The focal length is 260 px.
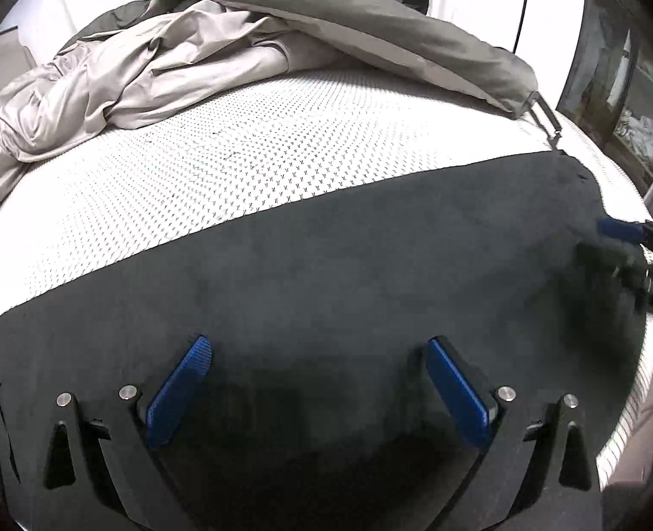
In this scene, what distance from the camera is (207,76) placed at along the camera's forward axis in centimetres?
32.8

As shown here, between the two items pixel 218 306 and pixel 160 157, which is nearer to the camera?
pixel 218 306

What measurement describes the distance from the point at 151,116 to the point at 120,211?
22.8 cm

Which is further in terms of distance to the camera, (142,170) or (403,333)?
(142,170)

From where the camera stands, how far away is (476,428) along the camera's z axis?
0.062 meters

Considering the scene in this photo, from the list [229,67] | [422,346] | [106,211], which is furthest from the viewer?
[229,67]

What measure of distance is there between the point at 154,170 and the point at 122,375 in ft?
0.837

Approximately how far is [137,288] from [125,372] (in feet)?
0.208

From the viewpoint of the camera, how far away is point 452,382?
0.087 meters

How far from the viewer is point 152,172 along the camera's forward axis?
10.37 inches

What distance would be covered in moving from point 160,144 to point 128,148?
6.5cm

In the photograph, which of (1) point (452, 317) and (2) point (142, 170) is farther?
(2) point (142, 170)

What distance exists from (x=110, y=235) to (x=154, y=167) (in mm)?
125

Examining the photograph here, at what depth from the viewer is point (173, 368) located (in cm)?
8.2

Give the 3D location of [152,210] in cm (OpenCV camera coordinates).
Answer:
(-17.6, -5.6, 22.1)

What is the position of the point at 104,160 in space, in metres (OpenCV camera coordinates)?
(-0.344, -0.165, 0.276)

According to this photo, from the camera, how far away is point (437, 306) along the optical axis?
0.159 meters

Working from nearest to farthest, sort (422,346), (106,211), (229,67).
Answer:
1. (422,346)
2. (106,211)
3. (229,67)

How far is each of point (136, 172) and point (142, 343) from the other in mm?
252

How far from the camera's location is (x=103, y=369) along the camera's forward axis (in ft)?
0.391

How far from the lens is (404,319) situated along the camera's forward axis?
15.4cm

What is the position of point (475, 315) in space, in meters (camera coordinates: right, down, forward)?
(0.101, 0.033, 0.156)

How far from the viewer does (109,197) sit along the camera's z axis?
229mm
